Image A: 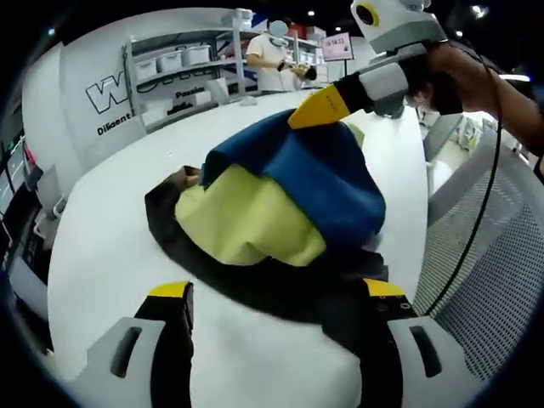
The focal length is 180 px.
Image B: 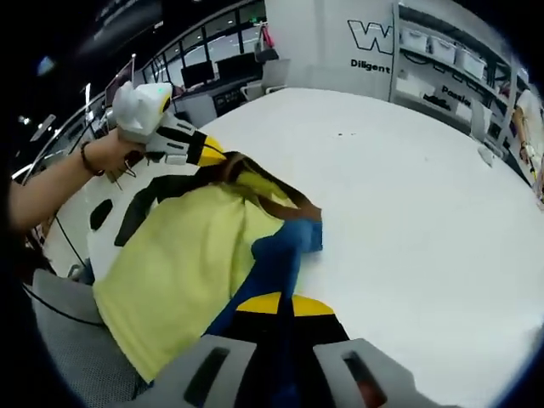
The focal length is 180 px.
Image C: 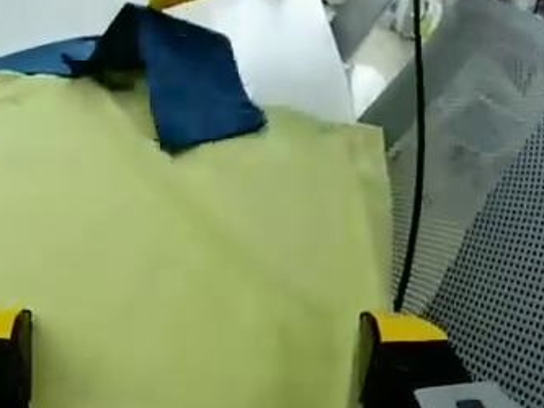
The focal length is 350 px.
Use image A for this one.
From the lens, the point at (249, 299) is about 6 inches away.
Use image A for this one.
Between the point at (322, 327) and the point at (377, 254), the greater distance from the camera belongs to the point at (377, 254).
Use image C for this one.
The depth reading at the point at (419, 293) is 7 inches.
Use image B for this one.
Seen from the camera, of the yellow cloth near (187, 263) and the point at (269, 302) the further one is the yellow cloth near (187, 263).
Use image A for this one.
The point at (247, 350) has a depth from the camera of 4 inches.
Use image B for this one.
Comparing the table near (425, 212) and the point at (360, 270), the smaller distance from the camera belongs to the point at (360, 270).
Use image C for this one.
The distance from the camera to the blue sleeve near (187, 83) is 9 inches.
